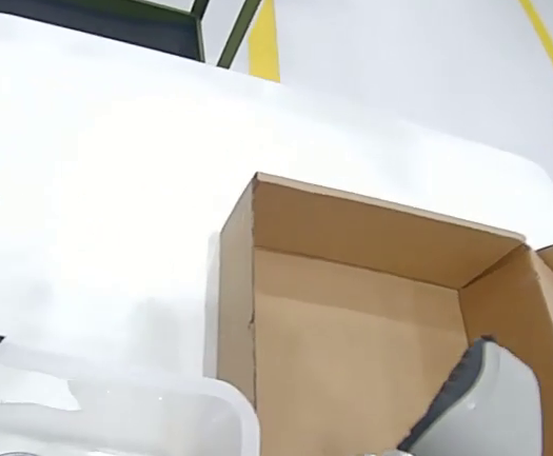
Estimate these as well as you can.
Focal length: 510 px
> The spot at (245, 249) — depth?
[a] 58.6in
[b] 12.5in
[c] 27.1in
b
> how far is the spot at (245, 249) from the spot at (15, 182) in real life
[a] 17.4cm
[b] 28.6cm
a
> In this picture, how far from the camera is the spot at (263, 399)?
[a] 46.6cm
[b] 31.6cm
b
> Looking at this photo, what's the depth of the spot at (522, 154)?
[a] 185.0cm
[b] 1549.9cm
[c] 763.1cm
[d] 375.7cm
a
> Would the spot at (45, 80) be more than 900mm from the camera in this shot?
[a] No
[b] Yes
a
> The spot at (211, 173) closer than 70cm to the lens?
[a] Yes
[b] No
a
